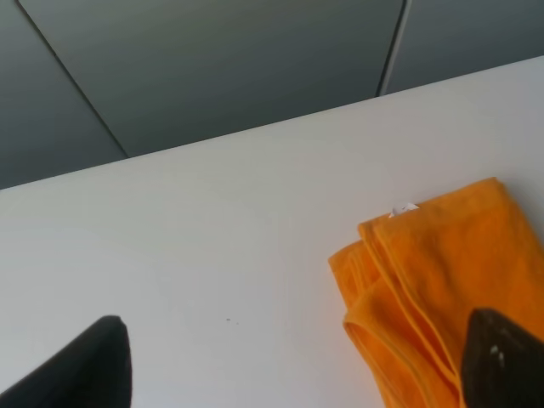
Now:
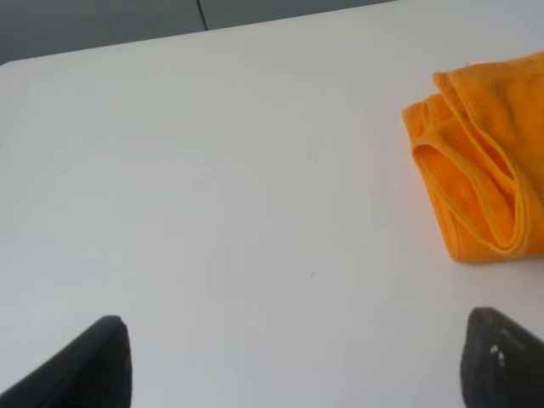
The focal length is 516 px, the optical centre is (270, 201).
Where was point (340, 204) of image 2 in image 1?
[269, 382]
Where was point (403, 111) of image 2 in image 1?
[329, 259]
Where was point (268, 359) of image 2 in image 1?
out of view
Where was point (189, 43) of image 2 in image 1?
[77, 185]
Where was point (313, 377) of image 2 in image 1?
out of view
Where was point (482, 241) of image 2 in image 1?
out of view
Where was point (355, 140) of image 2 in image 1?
[280, 296]
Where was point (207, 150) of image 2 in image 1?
hidden
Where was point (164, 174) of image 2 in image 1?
hidden
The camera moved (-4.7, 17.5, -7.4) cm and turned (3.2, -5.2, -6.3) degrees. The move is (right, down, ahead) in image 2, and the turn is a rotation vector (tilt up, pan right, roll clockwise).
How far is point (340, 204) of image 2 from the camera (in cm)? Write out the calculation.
In image 1: (269, 382)
Lens distortion: small
Without the rotation = (269, 382) rotated by (-3.2, 5.2, 6.3) degrees = (294, 417)
Disparity in y = 417 - 204 = 213 px
Pixels from centre = 417 - 201 = 216 px
Depth = (focal length * move down - pixels from centre * move ahead) / disparity = (516 * 17.5 - 216 * (-7.4)) / 213 = (9030 - (-1598.4)) / 213 = 10628.4 / 213 = 49.9 cm
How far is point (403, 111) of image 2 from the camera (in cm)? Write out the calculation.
In image 1: (329, 259)
Lens distortion: small
Without the rotation = (329, 259) rotated by (-3.2, 5.2, 6.3) degrees = (369, 298)
Disparity in y = 298 - 111 = 187 px
Pixels from centre = 298 - 201 = 97 px
Depth = (focal length * move down - pixels from centre * move ahead) / disparity = (516 * 17.5 - 97 * (-7.4)) / 187 = (9030 - (-717.8)) / 187 = 9747.8 / 187 = 52.1 cm
